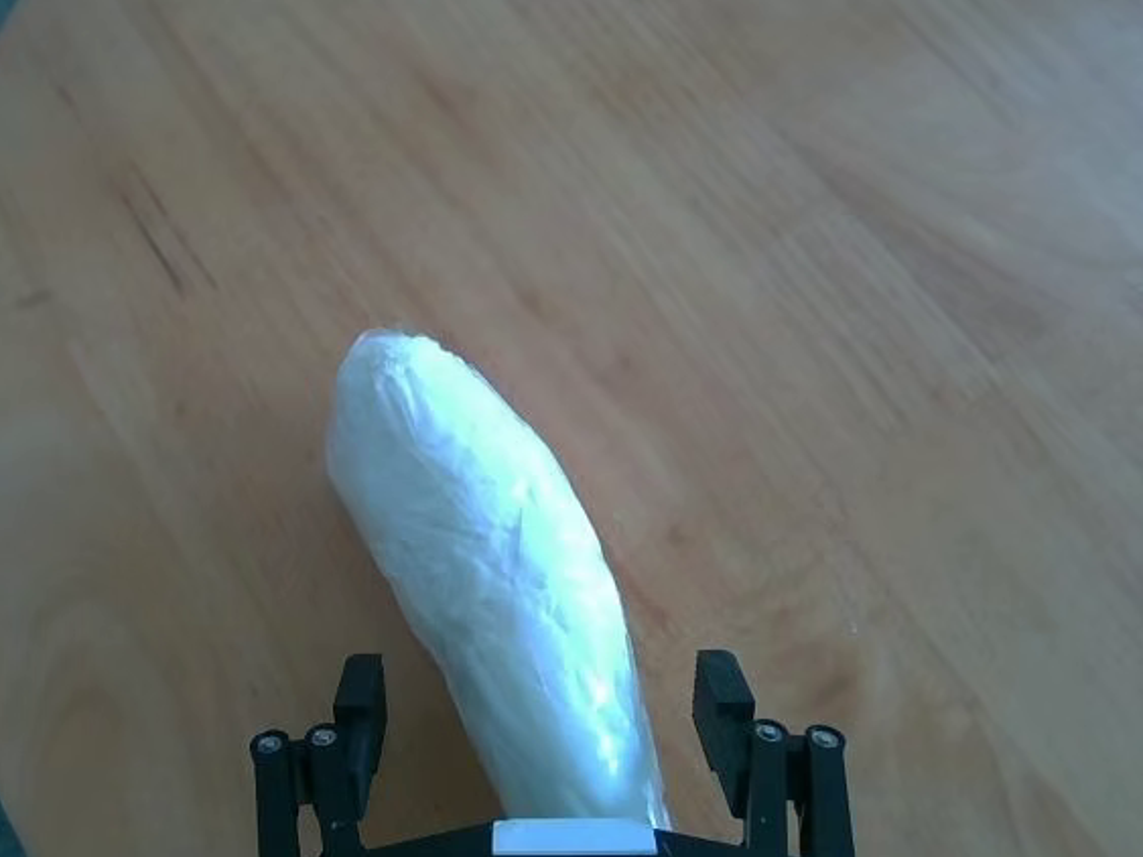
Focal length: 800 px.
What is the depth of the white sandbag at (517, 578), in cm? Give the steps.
True size ≈ 4.3 cm
Edge pixels: (414, 633), (596, 537)
Apparent size = √((596 − 414)² + (633 − 537)²) = 206 px
Depth = focal length × true size / apparent size = 800 × 4.3 / 206 = 16.7 cm
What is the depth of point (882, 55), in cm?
28.3
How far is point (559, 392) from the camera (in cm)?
22.6
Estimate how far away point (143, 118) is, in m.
0.249
